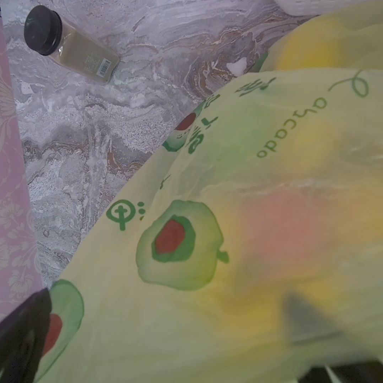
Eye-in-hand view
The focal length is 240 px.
the black-capped bottle at x=70, y=48 how wide Answer: 3.9 cm.
How far is the black-capped bottle at x=70, y=48 from me, looking through this camera? Answer: 26.0 cm.
